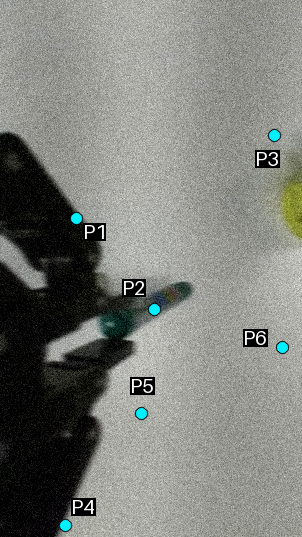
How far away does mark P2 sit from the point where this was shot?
7.5 inches

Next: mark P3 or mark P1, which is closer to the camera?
mark P1

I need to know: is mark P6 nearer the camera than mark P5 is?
no

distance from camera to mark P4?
9.6 inches

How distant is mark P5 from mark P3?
13.4 inches

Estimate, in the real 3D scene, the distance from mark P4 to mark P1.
10.2 inches

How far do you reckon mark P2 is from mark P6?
8.0 inches

